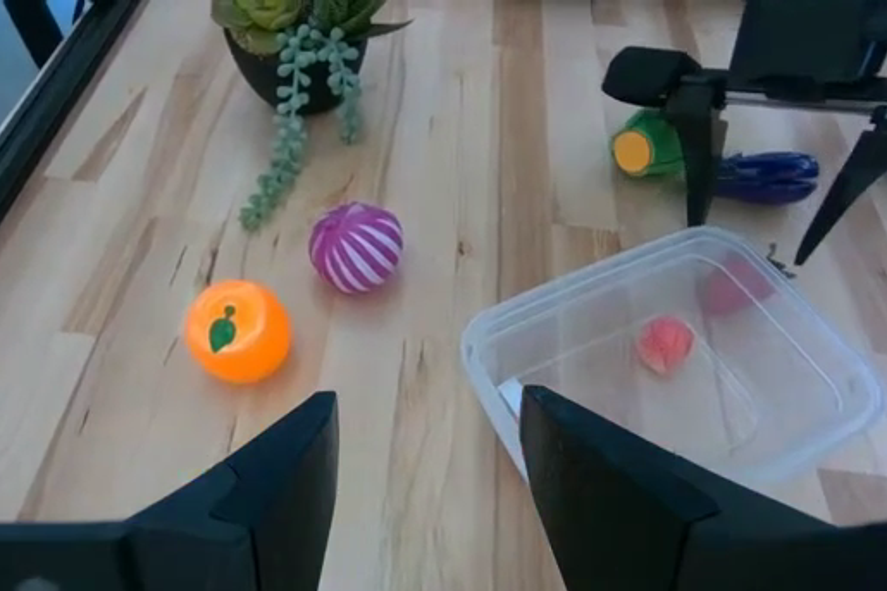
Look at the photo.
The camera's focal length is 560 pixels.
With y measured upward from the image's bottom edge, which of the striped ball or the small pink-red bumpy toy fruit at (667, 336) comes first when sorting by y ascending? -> The small pink-red bumpy toy fruit.
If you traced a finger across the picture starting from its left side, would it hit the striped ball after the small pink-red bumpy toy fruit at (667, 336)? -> No.
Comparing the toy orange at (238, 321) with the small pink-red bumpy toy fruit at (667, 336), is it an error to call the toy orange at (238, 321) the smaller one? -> Yes.
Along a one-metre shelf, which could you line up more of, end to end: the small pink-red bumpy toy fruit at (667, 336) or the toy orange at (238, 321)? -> The small pink-red bumpy toy fruit.
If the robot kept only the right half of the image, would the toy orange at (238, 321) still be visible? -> No.
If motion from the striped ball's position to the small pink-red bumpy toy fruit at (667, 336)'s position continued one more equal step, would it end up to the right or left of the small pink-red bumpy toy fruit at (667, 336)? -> Right.
